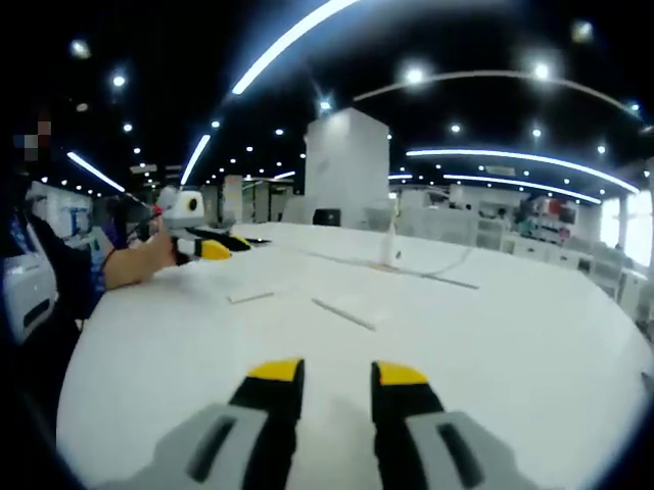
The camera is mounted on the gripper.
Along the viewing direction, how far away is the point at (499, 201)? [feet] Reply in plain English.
The z-distance from the camera to the point at (499, 201) is 13.3 feet.
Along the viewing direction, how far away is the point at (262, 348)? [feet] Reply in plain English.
The z-distance from the camera to the point at (262, 348) is 0.6 feet.
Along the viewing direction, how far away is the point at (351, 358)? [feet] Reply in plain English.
The z-distance from the camera to the point at (351, 358) is 0.6 feet.
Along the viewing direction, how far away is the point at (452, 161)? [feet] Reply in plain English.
The z-distance from the camera to the point at (452, 161) is 14.9 feet.
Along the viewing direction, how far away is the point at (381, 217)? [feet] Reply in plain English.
The z-distance from the camera to the point at (381, 217) is 10.5 feet.
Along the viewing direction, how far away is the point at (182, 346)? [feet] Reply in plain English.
The z-distance from the camera to the point at (182, 346) is 0.5 feet.
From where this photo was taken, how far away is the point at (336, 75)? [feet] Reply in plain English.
In camera coordinates, the point at (336, 75) has a depth of 7.1 feet.
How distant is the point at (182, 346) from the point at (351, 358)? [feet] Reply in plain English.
A straight line from the point at (351, 358) to the point at (182, 346) would be 0.5 feet long.
